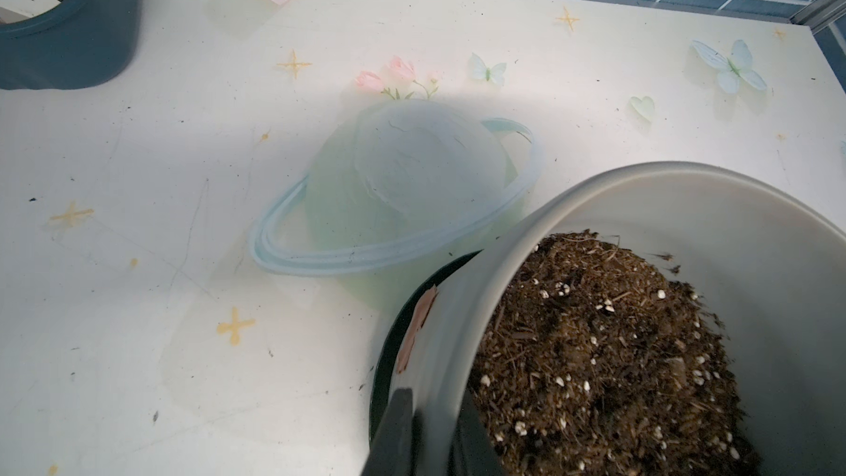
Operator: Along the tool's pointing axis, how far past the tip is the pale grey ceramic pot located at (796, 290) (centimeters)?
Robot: approximately 4.3 cm
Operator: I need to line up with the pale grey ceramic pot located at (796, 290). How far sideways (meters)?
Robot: right 0.155 m
